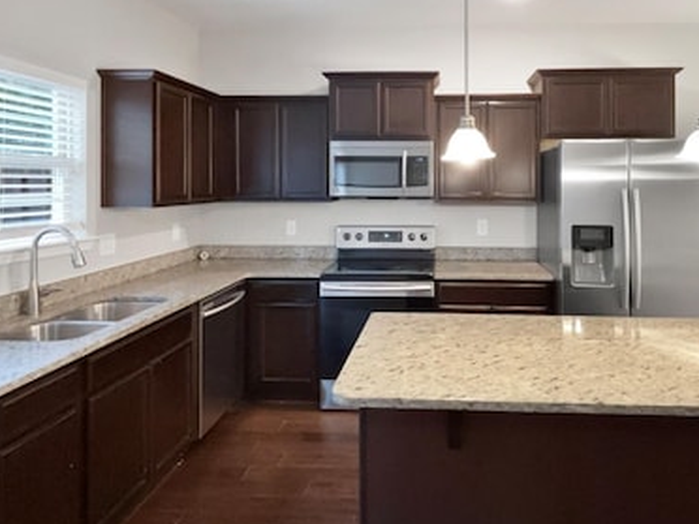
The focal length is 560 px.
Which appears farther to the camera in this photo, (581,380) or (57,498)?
(57,498)

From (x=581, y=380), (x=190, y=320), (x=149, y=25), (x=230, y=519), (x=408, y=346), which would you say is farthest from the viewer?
(x=149, y=25)

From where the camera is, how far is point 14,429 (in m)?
1.98

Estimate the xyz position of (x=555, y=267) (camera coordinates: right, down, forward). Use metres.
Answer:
(1.40, 0.03, 3.64)

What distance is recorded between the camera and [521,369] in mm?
1743

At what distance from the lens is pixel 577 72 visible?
3684 mm

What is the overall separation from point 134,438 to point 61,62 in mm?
1965

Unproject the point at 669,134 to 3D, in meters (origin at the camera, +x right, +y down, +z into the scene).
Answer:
(2.24, -0.89, 3.60)

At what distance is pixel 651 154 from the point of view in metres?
3.30

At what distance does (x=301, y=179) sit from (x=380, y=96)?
90 centimetres

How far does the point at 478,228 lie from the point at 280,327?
1.70 m

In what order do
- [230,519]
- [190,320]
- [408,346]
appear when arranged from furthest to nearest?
[190,320] > [230,519] > [408,346]

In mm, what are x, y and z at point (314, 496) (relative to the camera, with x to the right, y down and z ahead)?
(-153, 1147, 2896)

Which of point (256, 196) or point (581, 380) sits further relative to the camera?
point (256, 196)

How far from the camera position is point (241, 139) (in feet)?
14.4

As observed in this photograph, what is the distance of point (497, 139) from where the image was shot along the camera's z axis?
401cm

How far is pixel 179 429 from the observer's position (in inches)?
126

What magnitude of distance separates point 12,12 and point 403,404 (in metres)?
2.59

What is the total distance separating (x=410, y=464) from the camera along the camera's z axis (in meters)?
1.89

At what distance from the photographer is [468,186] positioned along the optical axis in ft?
13.4

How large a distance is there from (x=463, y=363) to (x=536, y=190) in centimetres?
256

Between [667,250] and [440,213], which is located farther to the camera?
[440,213]

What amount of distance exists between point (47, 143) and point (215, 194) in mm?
1318
